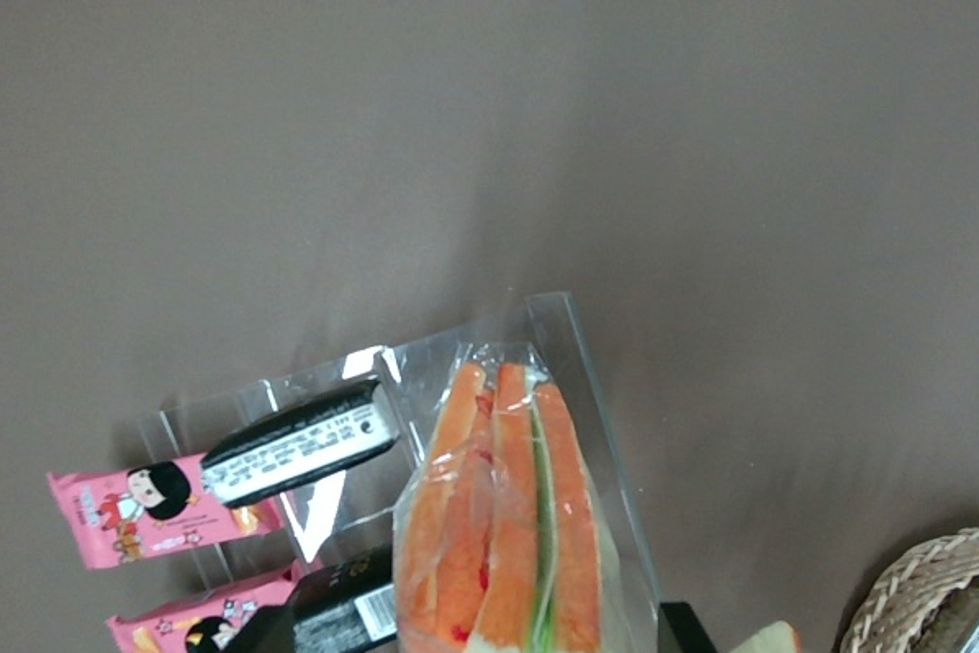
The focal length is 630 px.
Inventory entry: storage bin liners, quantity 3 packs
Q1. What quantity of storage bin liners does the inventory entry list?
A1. The entry lists 3 packs of storage bin liners.

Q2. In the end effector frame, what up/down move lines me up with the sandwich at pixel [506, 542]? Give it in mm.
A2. up 15 mm

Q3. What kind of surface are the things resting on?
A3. A plain grey-brown surface

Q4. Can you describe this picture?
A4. A clear plastic tray holds small pink and black packaged items and a clear-wrapped food with orange layers and a green strip, with part of a woven basket at the right edge.

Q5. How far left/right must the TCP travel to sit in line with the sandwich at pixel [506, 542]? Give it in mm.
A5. right 6 mm

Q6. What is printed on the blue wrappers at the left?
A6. The wrappers at the left are pink, not blue, and have a cartoon character with black hair printed on them.

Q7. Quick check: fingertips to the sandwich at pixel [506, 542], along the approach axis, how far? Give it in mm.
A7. 7 mm

